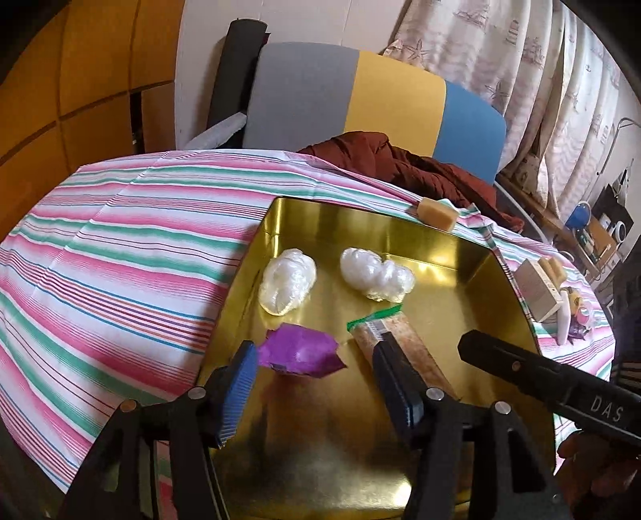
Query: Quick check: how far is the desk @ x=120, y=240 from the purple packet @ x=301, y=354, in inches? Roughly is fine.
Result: about 10 inches
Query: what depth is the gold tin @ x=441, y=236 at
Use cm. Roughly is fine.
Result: about 25 centimeters
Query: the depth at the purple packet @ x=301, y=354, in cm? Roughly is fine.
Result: about 14 centimeters
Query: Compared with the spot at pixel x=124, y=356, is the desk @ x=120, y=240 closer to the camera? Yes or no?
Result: no
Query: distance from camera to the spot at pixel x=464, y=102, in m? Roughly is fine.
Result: about 0.68 meters
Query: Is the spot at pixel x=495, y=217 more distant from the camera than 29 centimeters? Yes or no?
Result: yes
